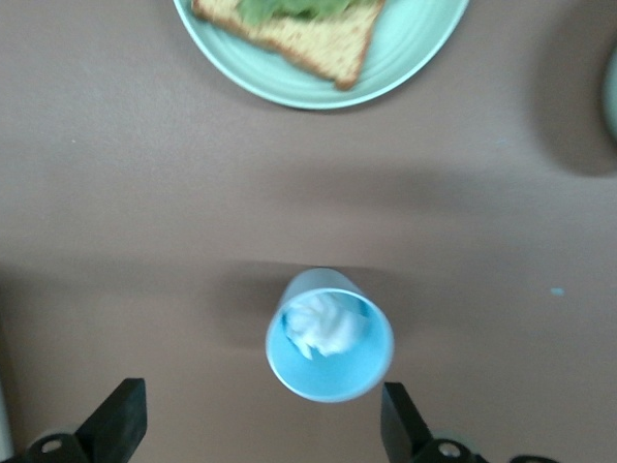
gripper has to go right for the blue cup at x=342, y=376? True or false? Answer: true
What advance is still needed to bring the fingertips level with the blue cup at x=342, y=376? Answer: 106 mm
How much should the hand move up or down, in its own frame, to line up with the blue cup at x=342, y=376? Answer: down 32 mm
